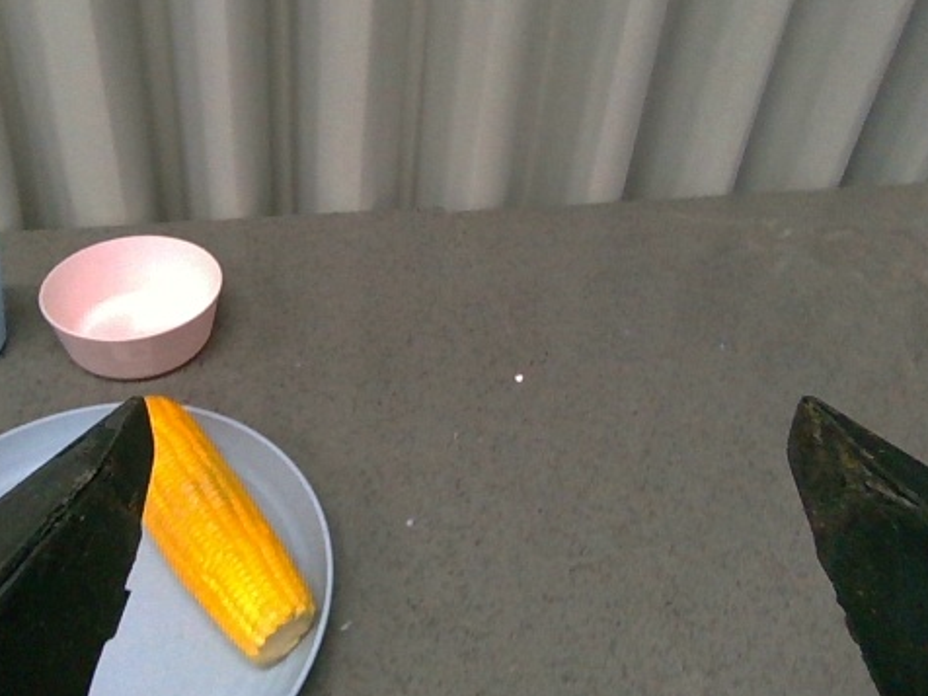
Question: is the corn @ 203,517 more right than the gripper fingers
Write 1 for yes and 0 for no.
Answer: 0

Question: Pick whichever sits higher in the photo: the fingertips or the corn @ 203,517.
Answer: The fingertips.

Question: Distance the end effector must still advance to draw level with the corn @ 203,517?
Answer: Approximately 6.9 inches.

